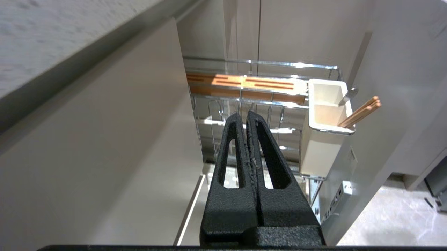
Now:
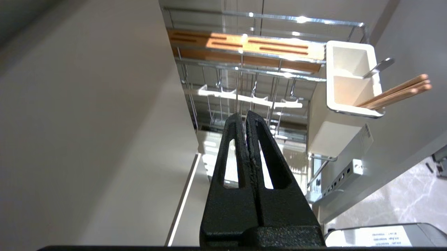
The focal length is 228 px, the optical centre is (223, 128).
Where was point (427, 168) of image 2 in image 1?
[427, 203]
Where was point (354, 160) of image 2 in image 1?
[343, 182]
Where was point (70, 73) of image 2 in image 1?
[128, 77]
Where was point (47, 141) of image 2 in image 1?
[112, 115]
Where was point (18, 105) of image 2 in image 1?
[104, 88]
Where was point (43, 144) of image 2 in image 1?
[109, 116]
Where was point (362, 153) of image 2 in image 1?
[350, 175]
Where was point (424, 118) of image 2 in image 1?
[388, 134]
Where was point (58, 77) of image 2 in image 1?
[123, 78]
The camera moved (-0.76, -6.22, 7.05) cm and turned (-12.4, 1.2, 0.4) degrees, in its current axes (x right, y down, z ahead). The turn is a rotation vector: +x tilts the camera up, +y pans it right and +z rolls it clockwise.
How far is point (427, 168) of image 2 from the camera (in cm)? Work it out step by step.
In image 1: (427, 203)
Lens distortion: small
Corrected for the turn = (427, 203) rotated by (12.4, -1.2, -0.4) degrees = (410, 149)
Parallax in y = 149 - 168 = -19 px
Pixels from centre = 149 - 128 = 21 px
Depth = (focal length * move down - pixels from centre * move ahead) / parallax = (228 * (-6.22) - 21 * 7.05) / (-19) = (-1418.16 - 148.05) / (-19) = -1566.21 / (-19) = 82.4 cm
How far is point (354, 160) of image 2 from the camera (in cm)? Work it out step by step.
In image 1: (343, 182)
Lens distortion: small
Corrected for the turn = (343, 182) rotated by (12.4, -1.2, -0.4) degrees = (334, 131)
Parallax in y = 131 - 160 = -29 px
Pixels from centre = 131 - 128 = 3 px
Depth = (focal length * move down - pixels from centre * move ahead) / parallax = (228 * (-6.22) - 3 * 7.05) / (-29) = (-1418.16 - 21.15) / (-29) = -1439.31 / (-29) = 49.6 cm
